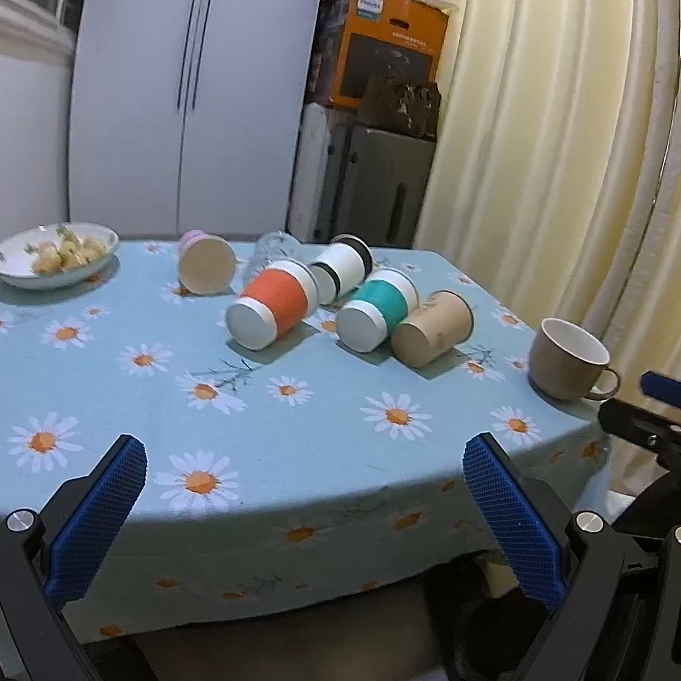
Of the teal-sleeved cup at column 386, row 297 or the beige mug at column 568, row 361, which would a right-moving sweep hit last?
The beige mug
If the tan paper cup at column 442, row 323 tows the beige mug behind it, which way is the pair heading in the image, right or left?
Left
